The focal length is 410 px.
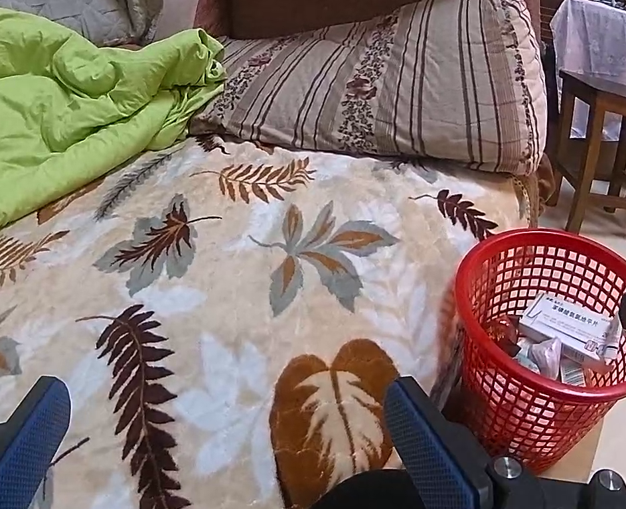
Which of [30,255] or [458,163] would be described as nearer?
[30,255]

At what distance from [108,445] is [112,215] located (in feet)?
1.119

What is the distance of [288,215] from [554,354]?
1.024ft

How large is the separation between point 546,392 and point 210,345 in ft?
0.812

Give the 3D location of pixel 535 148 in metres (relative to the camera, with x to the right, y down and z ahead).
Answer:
(0.306, -0.140, 0.484)

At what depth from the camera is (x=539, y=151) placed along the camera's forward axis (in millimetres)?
492

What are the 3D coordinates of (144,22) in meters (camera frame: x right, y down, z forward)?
(-0.396, -0.600, 0.865)

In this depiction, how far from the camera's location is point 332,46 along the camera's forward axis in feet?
2.357

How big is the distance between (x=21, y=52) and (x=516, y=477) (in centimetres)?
88.8

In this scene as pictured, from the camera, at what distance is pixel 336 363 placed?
29.1 centimetres

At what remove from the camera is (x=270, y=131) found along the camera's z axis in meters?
0.651

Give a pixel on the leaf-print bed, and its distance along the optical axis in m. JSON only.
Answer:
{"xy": [163, 323], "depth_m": 0.321}

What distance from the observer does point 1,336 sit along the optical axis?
0.994 feet

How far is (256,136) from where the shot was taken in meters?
0.661

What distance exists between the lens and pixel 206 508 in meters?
0.197

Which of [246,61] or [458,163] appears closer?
[458,163]

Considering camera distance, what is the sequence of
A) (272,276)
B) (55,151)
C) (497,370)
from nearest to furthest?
(497,370) < (272,276) < (55,151)

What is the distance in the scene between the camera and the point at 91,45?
64.4 centimetres
